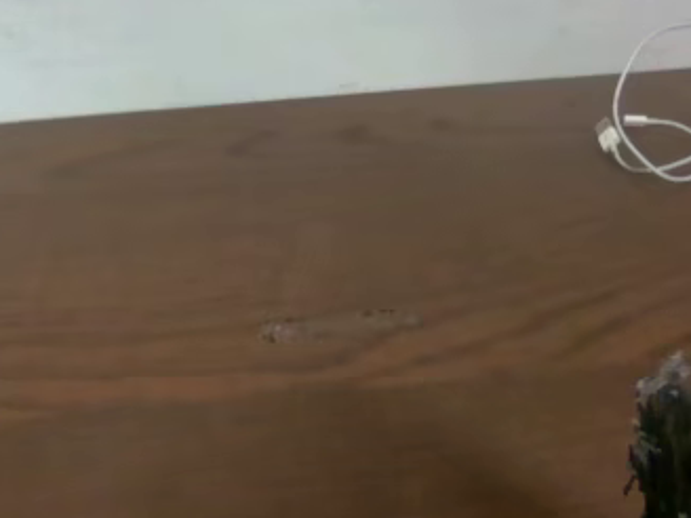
Question: Is it more than 30 centimetres from the camera to the point at x=559, y=140?
Answer: yep

Question: What distance separates the point at x=171, y=384 from the point at x=234, y=300, in centimeters? Reply in plain English.
Answer: 6.7 centimetres or so.

Question: How far from the camera would you say the point at x=36, y=38 is, in centimeters? Reply in plain English.
Answer: About 54.5 centimetres from the camera.

Question: How much more distant from the viewpoint is the point at x=85, y=234 than the point at x=171, y=384, in centimeters? Reply in plain English.
Answer: About 10.5 centimetres.

Question: Which is the closer of the two, the point at x=312, y=386 or the point at x=673, y=281? Reply in plain English.
Answer: The closer one is the point at x=312, y=386.

Question: If I'm looking through this camera, how far away is the point at x=234, y=300, in centimeters? Reply in plain English.
Answer: Its depth is about 38.1 centimetres.

